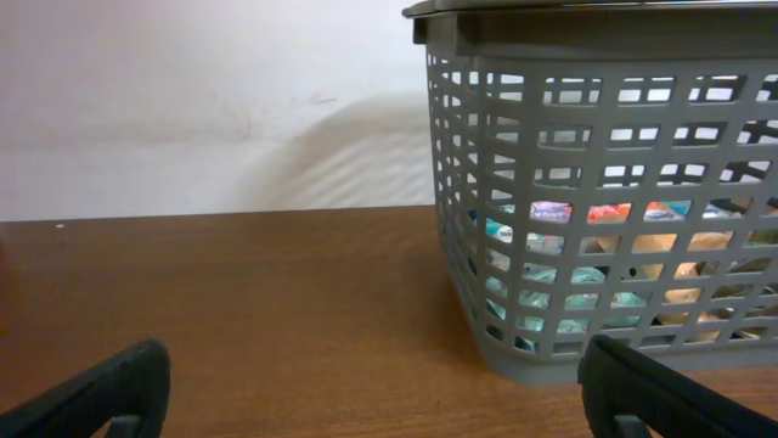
Q: What is the up/down distance the TCP must travel in the tool frame to align with the basket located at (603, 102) (m)? Use a full sentence.
A: In the gripper frame, the vertical correction needed to align with the basket is 0.039 m up.
Q: Which way is the basket from the fingertips, left or right, and how far (m)? Use a full sentence.
A: The side offset from the fingertips to the basket works out to 0.106 m right.
Q: How much farther forward along the tool axis is the basket than the fingertips (m)? Use a full sentence.
A: The forward offset of the basket from the gripper's fingertips along the approach axis is 0.130 m.
